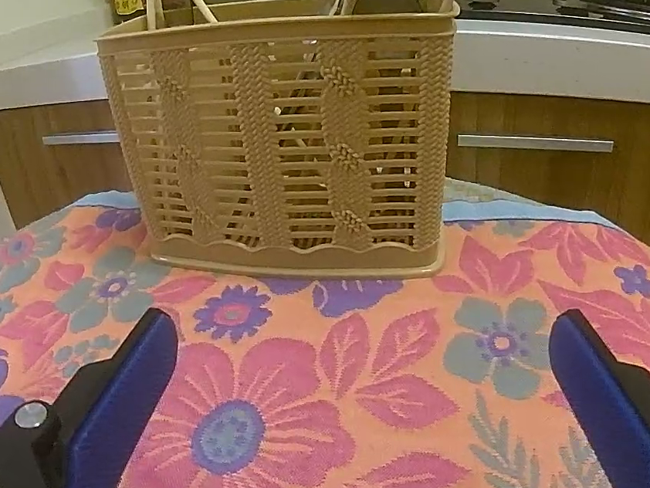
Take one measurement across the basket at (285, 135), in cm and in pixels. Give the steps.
True size ~ 16.2 cm
Edge pixels: (275, 0), (278, 274)
Size in the image = sqrt((278 - 275)**2 + (274 - 0)**2) = 274 px
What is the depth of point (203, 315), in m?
0.240
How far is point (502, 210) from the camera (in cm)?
31.8
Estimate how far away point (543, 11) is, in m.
0.464
